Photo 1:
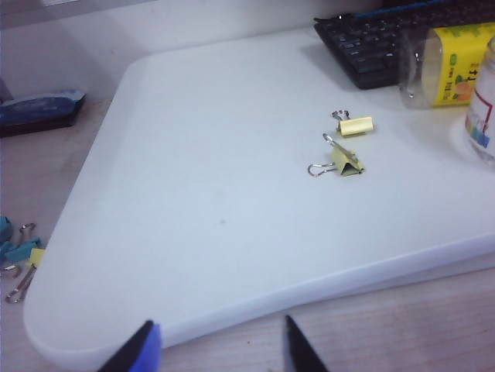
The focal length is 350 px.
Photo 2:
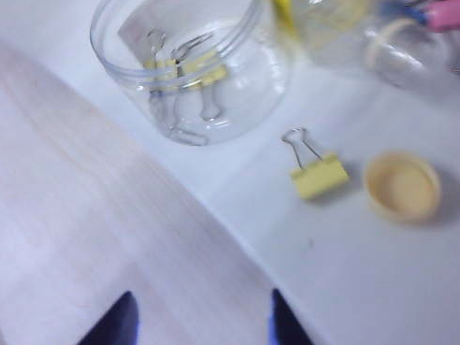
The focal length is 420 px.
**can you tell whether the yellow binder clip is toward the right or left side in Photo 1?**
right

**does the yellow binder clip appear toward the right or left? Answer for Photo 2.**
right

